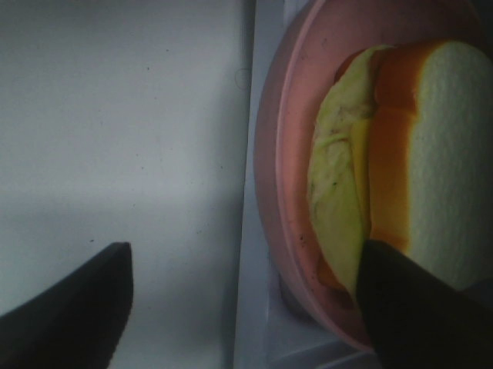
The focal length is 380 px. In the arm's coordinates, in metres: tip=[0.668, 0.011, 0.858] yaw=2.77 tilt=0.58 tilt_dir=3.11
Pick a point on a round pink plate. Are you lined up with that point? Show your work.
Round pink plate: at (289, 154)
Going straight down, the gripper lands at: (132, 192)
Gap right in the picture ≈ 0.066 m
Gap up in the picture ≈ 0.024 m
Picture right, in the arm's axes = (cos(yaw), sin(yaw)) = (cos(2.77), sin(2.77)) = (-0.932, 0.363)
Picture up, in the arm's axes = (-sin(yaw), cos(yaw)) = (-0.363, -0.932)
Move = gap right × picture right + gap up × picture up = 0.066 × (-0.932, 0.363) + 0.024 × (-0.363, -0.932) = (-0.070, 0.002) m
Goal = tip + move = (0.668, 0.011) + (-0.070, 0.002) = (0.598, 0.013) m
Distance to move = √((-0.070)² + 0.002²) = 0.070 m
Lined up (within 0.02 m)? 0.070 ≥ 0.02, so no
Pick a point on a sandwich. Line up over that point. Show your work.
Sandwich: at (385, 161)
Going straight down, the gripper lands at: (132, 192)
Gap right in the picture ≈ 0.106 m
Gap up in the picture ≈ 0.022 m
Picture right, in the arm's axes = (cos(yaw), sin(yaw)) = (cos(2.77), sin(2.77)) = (-0.932, 0.363)
Picture up, in the arm's axes = (-sin(yaw), cos(yaw)) = (-0.363, -0.932)
Move = gap right × picture right + gap up × picture up = 0.106 × (-0.932, 0.363) + 0.022 × (-0.363, -0.932) = (-0.107, 0.018) m
Goal = tip + move = (0.668, 0.011) + (-0.107, 0.018) = (0.561, 0.029) m
Distance to move = √((-0.107)² + 0.018²) = 0.109 m
Lined up to begin with (within 0.02 m)? 0.109 ≥ 0.02, so no
